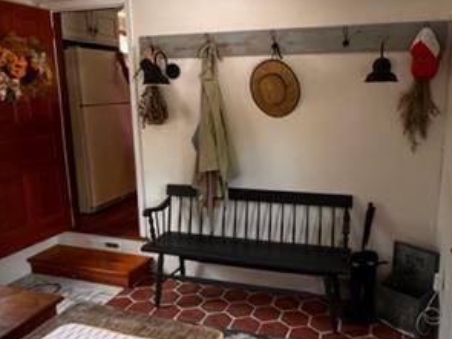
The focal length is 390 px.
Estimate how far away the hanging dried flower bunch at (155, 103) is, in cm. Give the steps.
Edge pixels: (153, 85), (153, 125)
Actual size ≈ 32.0 cm
Size in the image = 125 − 85 = 40 px
Depth = focal length × actual size / size in the image = 390 × 32.0 / 40 = 312.0 cm
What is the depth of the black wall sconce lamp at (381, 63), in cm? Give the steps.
Edge pixels: (381, 43), (381, 83)
Actual size ≈ 25.0 cm
Size in the image = 83 − 43 = 40 px
Depth = focal length × actual size / size in the image = 390 × 25.0 / 40 = 243.8 cm
